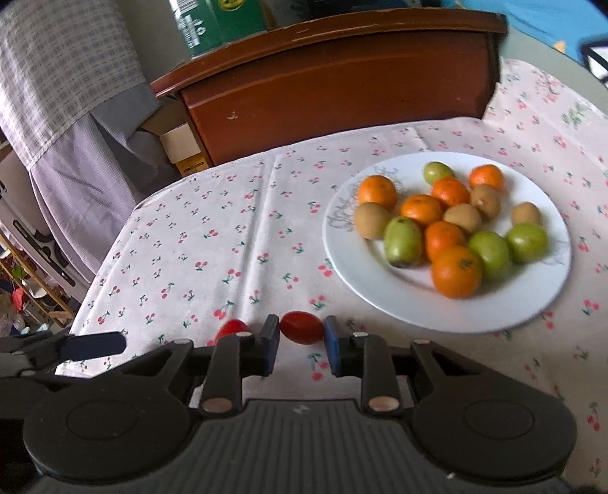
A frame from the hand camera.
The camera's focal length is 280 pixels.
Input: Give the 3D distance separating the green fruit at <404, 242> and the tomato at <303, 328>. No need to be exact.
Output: about 9 cm
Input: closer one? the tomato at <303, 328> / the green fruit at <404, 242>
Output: the tomato
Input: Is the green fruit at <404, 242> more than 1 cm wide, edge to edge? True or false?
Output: true
